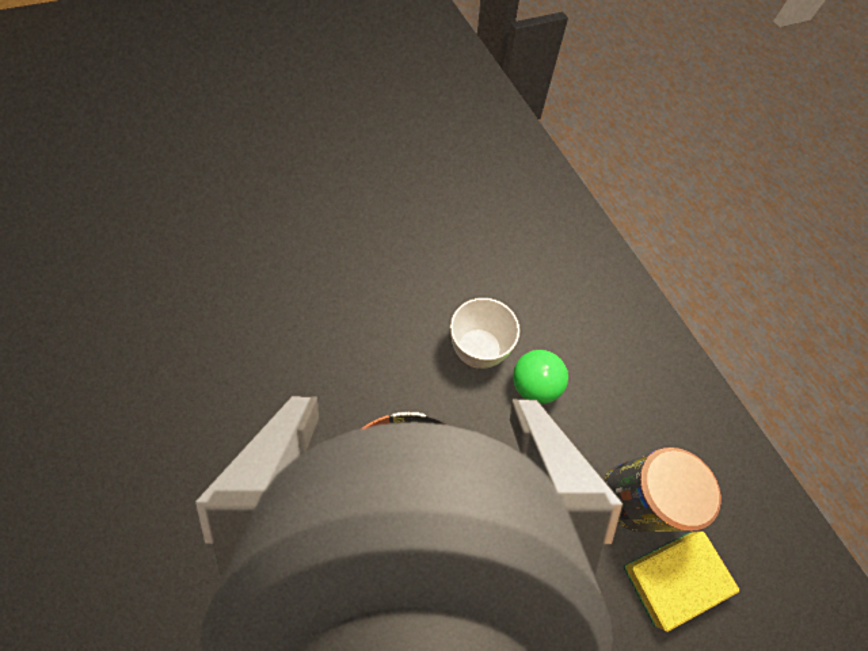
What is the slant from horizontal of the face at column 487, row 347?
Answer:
approximately 0 deg
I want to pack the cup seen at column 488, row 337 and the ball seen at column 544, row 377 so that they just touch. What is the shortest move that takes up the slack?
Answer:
approximately 1.4 centimeters
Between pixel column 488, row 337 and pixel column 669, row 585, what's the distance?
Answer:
approximately 33.6 centimeters
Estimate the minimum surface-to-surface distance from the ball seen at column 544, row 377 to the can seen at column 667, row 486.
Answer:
approximately 9.9 centimeters
